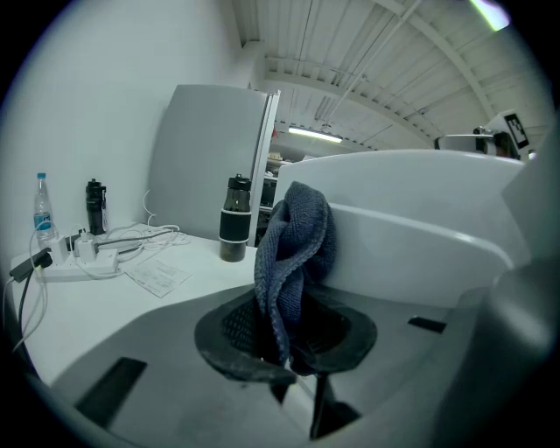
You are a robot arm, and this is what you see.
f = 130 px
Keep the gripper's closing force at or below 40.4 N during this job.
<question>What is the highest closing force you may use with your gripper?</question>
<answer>40.4 N</answer>
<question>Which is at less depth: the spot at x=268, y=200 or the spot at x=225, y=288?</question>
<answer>The spot at x=225, y=288.</answer>
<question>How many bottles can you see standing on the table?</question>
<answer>There are three bottles on the table.</answer>
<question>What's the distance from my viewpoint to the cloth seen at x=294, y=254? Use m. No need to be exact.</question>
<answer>0.1 metres.</answer>
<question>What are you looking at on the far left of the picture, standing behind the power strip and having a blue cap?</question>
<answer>A clear plastic water bottle</answer>
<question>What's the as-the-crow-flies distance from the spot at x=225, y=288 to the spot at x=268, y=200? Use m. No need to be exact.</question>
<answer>2.7 metres.</answer>
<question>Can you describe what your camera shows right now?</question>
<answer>A dark blue cloth is held in the black gripper above a white table with bottles, cables and a power strip, in a room with a white beamed ceiling.</answer>
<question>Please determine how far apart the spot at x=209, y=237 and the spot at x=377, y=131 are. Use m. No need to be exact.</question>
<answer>3.6 metres.</answer>
